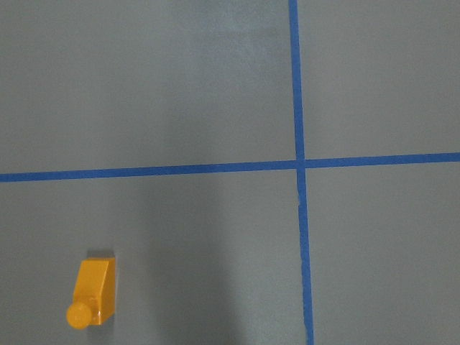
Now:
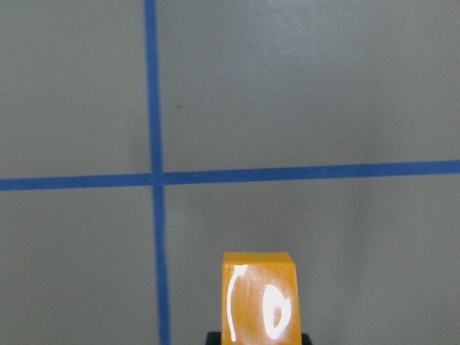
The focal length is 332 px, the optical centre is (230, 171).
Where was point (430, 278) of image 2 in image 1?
[134, 243]
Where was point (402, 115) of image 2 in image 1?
[120, 138]
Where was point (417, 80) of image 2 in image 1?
[129, 116]
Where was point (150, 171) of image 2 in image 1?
out of view
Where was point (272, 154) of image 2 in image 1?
[39, 163]
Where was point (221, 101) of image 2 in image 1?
[8, 128]
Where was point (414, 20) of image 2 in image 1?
[128, 78]
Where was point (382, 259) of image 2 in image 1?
[105, 231]
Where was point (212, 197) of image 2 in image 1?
[1, 191]
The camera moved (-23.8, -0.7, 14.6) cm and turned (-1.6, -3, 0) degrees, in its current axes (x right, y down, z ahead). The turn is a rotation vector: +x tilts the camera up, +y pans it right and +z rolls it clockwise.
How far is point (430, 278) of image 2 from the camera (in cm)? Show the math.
Same point in image 1: (134, 243)
Lens distortion: small
With the camera's turn undone = (134, 243) rotated by (1.6, 3, 0) degrees = (153, 232)
Parallax in x = 153 - 430 = -277 px
Pixels from centre = 153 - 230 = -77 px
Depth = (focal length * move right - pixels from centre * move ahead) / parallax = (332 * (-23.8) - (-77) * 14.6) / (-277) = (-7901.6 - (-1124.2)) / (-277) = -6777.4 / (-277) = 24.5 cm
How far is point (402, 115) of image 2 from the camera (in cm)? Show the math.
Same point in image 1: (120, 138)
Lens distortion: small
With the camera's turn undone = (120, 138) rotated by (1.6, 3, 0) degrees = (139, 129)
Parallax in x = 139 - 402 = -263 px
Pixels from centre = 139 - 230 = -91 px
Depth = (focal length * move right - pixels from centre * move ahead) / parallax = (332 * (-23.8) - (-91) * 14.6) / (-263) = (-7901.6 - (-1328.6)) / (-263) = -6573 / (-263) = 25.0 cm
